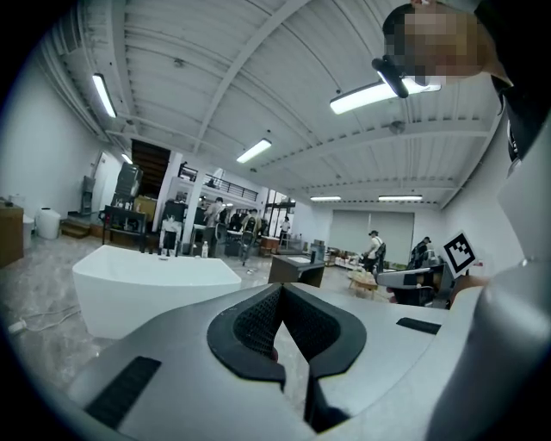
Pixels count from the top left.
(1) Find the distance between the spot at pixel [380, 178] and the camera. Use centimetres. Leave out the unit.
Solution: 280.6
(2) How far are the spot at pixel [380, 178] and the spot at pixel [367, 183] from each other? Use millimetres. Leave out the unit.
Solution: 402
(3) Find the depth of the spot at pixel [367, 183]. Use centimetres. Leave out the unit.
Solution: 317.3
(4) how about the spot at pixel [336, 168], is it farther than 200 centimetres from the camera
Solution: Yes
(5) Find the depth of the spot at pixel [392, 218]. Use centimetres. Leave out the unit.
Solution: 404.2
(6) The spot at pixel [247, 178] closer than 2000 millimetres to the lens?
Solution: No
